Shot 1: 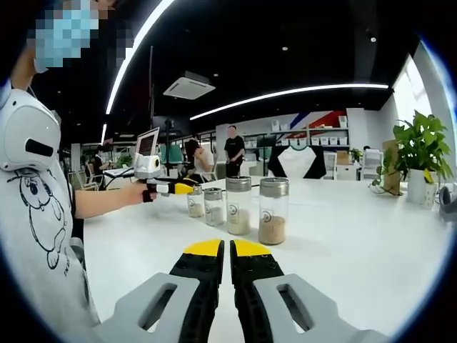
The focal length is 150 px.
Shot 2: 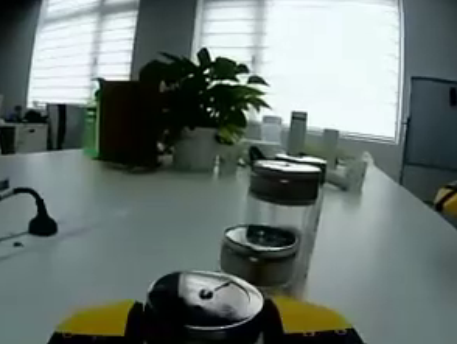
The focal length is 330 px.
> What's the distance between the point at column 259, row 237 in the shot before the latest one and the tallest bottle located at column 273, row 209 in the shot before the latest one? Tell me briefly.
About 6.8 centimeters, straight-line.
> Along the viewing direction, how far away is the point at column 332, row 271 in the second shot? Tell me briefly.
Somewhere near 35.1 centimeters.
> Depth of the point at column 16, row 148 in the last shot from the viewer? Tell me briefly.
253.0 centimeters, roughly.
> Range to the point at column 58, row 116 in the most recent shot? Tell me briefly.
Somewhere near 148.5 centimeters.
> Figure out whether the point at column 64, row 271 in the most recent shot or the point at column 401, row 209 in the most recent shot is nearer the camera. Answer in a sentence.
It looks like the point at column 64, row 271 in the most recent shot is nearer.
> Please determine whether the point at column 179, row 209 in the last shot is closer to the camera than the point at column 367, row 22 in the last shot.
yes
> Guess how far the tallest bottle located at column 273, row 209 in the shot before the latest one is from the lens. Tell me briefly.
24.8 centimeters from the camera.
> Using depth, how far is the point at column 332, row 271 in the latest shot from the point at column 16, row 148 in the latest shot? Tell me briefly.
approx 300.6 centimeters
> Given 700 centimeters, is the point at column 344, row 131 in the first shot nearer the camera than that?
yes
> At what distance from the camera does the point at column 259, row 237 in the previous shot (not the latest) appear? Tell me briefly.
27.1 centimeters.
